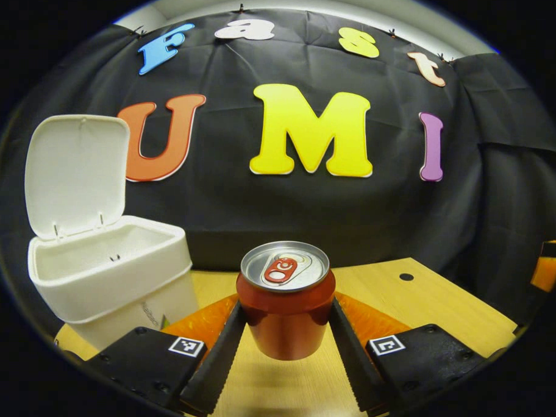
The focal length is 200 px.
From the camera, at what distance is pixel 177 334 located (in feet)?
0.237

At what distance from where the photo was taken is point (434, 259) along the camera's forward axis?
2.002ft

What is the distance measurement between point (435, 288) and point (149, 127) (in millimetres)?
1040

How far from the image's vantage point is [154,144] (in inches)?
17.11

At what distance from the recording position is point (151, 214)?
465 millimetres

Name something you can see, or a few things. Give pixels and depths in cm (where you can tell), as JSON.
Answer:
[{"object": "pop can", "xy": [286, 314], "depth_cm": 9.1}, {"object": "garbage bin", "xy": [112, 277]}]

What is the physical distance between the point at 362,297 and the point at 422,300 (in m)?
0.196

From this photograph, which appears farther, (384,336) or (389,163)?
(389,163)

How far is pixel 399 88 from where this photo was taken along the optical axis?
43.9 cm

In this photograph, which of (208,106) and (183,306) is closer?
(183,306)

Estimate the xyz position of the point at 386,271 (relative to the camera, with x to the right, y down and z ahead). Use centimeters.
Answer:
(36.5, 24.2, 55.6)

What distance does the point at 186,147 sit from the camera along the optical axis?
448mm

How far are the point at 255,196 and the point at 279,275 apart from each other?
394 millimetres

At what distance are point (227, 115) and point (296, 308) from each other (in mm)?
509

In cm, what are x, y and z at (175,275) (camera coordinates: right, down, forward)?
(-11.0, 7.9, 17.5)

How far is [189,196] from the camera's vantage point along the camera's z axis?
471mm

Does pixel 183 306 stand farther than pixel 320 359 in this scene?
No

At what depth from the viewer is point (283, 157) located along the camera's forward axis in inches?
18.51
